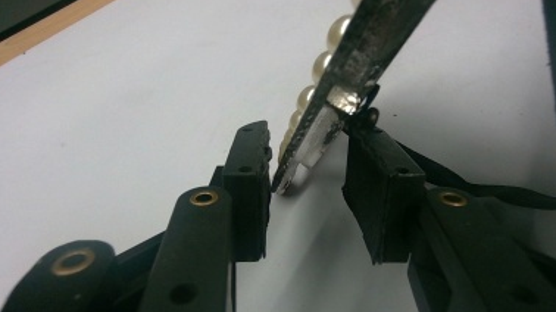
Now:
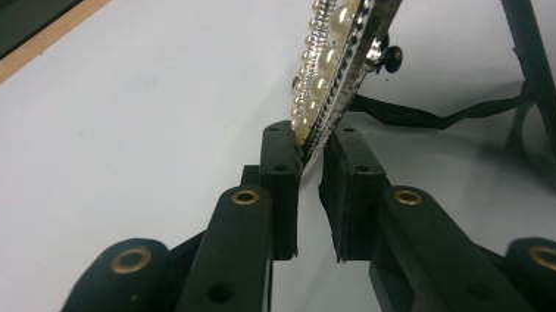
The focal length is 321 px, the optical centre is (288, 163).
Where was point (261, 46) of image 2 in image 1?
[264, 68]
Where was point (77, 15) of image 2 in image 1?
[67, 16]
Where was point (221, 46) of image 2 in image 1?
[222, 64]
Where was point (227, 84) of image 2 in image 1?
[227, 105]
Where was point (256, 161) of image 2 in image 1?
hidden
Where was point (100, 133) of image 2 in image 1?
[84, 146]
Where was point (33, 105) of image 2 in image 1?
[9, 108]
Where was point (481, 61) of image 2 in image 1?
[489, 104]
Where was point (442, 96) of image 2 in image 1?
[450, 137]
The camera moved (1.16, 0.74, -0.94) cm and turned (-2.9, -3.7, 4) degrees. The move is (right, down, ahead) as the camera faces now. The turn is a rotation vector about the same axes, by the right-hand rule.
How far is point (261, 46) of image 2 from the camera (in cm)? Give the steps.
Match in image 1: (264, 68)
Lens distortion: small
With the camera's turn undone = (264, 68) rotated by (2.9, 3.7, -4) degrees = (277, 52)
Parallax in x = 277 - 261 = 16 px
Pixels from centre = 277 - 288 = -11 px
Depth = (focal length * move right - pixels from centre * move ahead) / parallax = (321 * 1.16 - (-11) * (-0.94)) / 16 = (372.36 - 10.34) / 16 = 362.02 / 16 = 22.6 cm
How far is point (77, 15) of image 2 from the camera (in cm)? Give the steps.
Match in image 1: (67, 16)
Lens distortion: small
With the camera's turn undone = (67, 16) rotated by (2.9, 3.7, -4) degrees = (82, 18)
Parallax in x = 82 - 77 = 5 px, too small to triangulate
Depth by eye ~ 34.4 cm
